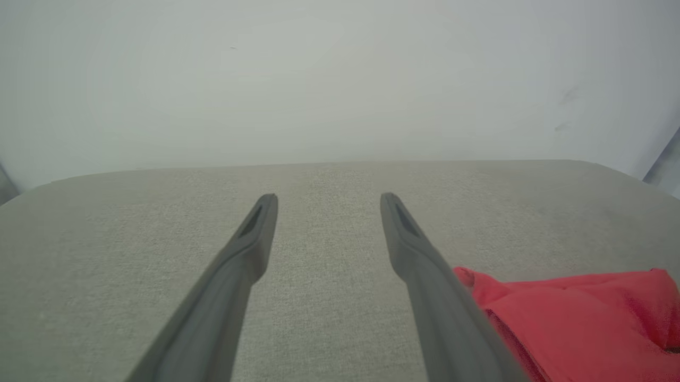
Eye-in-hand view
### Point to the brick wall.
The camera can't see the brick wall from here.

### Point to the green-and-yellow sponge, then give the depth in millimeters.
I can't find the green-and-yellow sponge in this picture.

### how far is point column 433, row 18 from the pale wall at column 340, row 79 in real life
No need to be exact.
Roughly 224 mm.

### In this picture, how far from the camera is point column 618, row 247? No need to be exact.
Roughly 279 mm.

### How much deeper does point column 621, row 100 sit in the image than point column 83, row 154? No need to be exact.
Roughly 129 mm.

